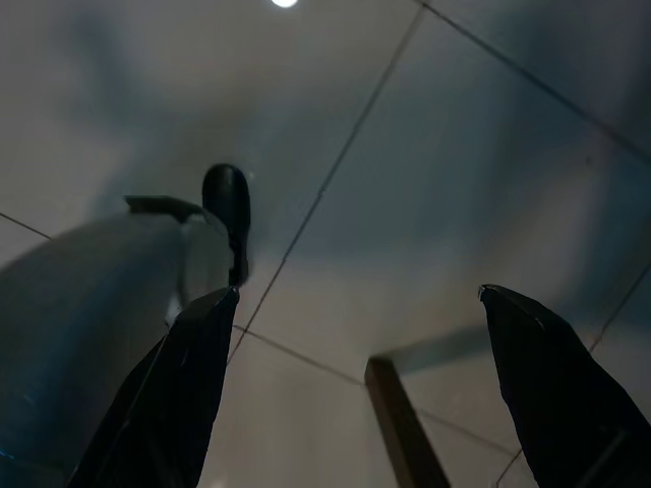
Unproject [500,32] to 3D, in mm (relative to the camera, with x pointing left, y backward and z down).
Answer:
(-242, -570, -288)

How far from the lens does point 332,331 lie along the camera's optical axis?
623 millimetres

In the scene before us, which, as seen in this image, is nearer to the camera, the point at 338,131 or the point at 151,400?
the point at 151,400

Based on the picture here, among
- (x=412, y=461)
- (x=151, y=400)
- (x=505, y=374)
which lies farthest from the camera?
(x=412, y=461)

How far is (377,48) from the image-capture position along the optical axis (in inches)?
22.00

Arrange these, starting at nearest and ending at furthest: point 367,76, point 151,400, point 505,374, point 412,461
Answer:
point 151,400
point 505,374
point 412,461
point 367,76

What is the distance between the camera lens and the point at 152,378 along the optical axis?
0.238ft

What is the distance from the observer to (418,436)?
48.4 centimetres

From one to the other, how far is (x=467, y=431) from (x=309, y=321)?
0.322 meters

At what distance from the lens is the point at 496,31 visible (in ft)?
1.868

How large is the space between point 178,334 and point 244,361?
0.574m

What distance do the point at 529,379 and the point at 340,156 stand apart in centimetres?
51.9

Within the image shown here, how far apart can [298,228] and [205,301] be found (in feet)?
1.651

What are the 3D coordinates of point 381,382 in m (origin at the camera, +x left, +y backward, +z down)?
(-0.080, -0.594, 0.207)

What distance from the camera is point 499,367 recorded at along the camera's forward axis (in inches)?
4.03

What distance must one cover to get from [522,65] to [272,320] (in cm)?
51.5

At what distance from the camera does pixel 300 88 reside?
1.852 feet

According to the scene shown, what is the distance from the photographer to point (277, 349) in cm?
62.2

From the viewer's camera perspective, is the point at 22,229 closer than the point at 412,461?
No

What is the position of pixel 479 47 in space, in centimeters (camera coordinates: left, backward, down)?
(-21.3, -57.1, -26.7)

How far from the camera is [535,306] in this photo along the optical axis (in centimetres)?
9.4

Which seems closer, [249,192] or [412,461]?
[412,461]
